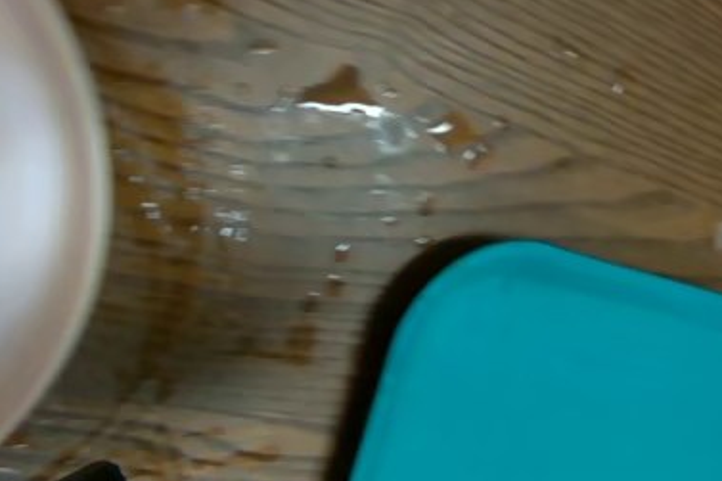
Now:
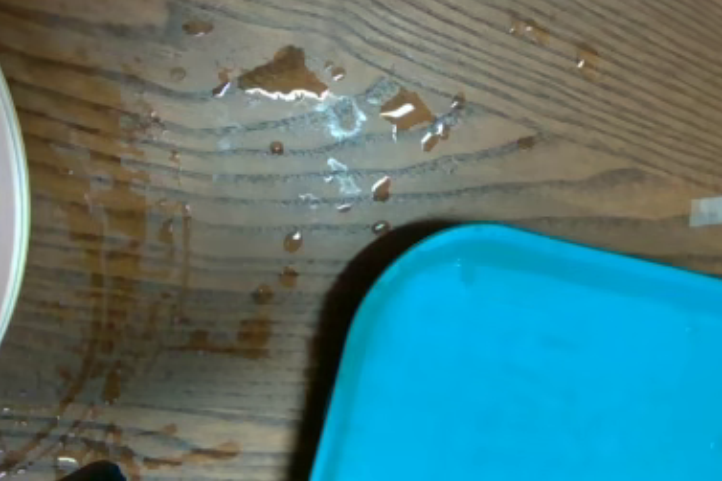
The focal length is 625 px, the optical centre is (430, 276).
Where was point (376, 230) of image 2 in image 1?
[419, 244]
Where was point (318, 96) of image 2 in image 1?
[371, 113]
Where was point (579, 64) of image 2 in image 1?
[616, 89]
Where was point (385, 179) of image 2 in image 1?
[430, 194]
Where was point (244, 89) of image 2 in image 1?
[302, 104]
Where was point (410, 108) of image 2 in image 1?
[451, 126]
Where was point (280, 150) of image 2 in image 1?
[333, 164]
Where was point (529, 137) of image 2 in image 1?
[567, 158]
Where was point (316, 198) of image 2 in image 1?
[365, 211]
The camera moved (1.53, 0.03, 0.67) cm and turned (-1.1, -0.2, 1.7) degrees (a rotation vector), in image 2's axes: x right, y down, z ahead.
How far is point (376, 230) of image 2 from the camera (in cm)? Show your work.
In image 1: (419, 244)
Lens distortion: small
Without the rotation = (419, 244) rotated by (1.1, 0.2, -1.7) degrees = (420, 232)
Shift in x = 420 - 376 = 44 px
Pixels from centre = 420 - 430 = -10 px
Depth = (focal length × move right - pixels from centre × move ahead) / shift = (625 × 1.53 - (-10) × 0.67) / 44 = (956.25 - (-6.7)) / 44 = 962.95 / 44 = 21.9 cm
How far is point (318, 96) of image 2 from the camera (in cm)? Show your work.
In image 1: (371, 113)
Lens distortion: small
Without the rotation = (371, 113) rotated by (1.1, 0.2, -1.7) degrees = (368, 102)
Shift in x = 368 - 318 = 50 px
Pixels from centre = 368 - 430 = -62 px
Depth = (focal length × move right - pixels from centre × move ahead) / shift = (625 × 1.53 - (-62) × 0.67) / 50 = (956.25 - (-41.54)) / 50 = 997.79 / 50 = 20.0 cm
